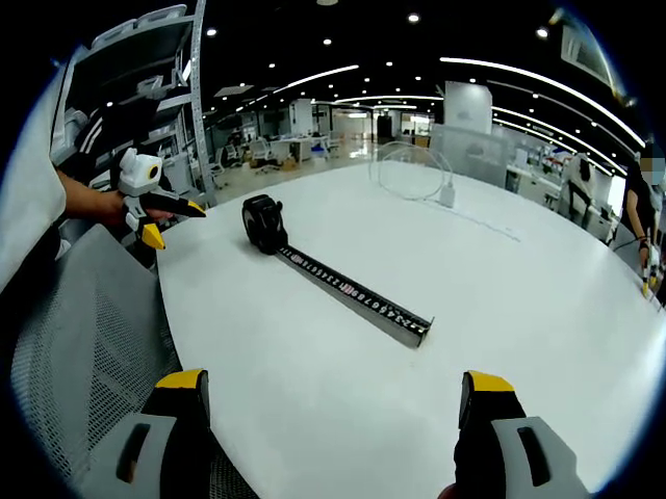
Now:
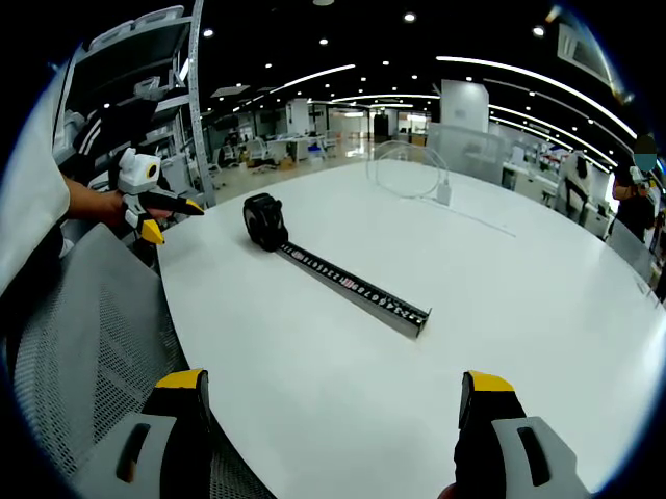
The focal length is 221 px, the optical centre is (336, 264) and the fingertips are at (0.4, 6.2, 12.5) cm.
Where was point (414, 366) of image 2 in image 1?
[415, 375]
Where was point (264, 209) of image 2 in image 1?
[263, 211]
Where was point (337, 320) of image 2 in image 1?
[336, 328]
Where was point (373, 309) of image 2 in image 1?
[373, 317]
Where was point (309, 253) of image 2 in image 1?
[308, 257]
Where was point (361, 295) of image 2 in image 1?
[361, 302]
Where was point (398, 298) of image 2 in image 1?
[399, 306]
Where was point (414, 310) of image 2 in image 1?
[416, 319]
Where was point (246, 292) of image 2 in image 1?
[243, 296]
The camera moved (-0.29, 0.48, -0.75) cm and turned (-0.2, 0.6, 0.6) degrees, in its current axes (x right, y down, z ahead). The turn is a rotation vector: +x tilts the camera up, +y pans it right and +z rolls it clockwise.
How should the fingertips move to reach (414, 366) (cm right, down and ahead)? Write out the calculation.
Match in image 1: (415, 375)
Lens distortion: too large to triangulate
Depth ≈ 17.6 cm
Right of the camera ≈ 7.1 cm
Down from the camera ≈ 9.3 cm
Offset = (right, down, depth) - fingertips = (7.1, 9.3, 17.6) - (0.4, 6.2, 12.5) = (6.7, 3.1, 5.1) cm
Between the fingers? no
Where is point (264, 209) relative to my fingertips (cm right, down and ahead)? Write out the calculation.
Match in image 1: (263, 211)
Lens distortion: small
Without the rotation = (263, 211) rotated by (0.2, -0.6, -0.6) degrees = (260, 211)
Disparity in x = 260 - 264 = -4 px, too small to triangulate
Depth ≈ 31.9 cm
Right of the camera ≈ -11.0 cm
Down from the camera ≈ -8.4 cm
Offset = (right, down, depth) - fingertips = (-11.0, -8.4, 31.9) - (0.4, 6.2, 12.5) = (-11.4, -14.6, 19.4) cm
Between the fingers? no
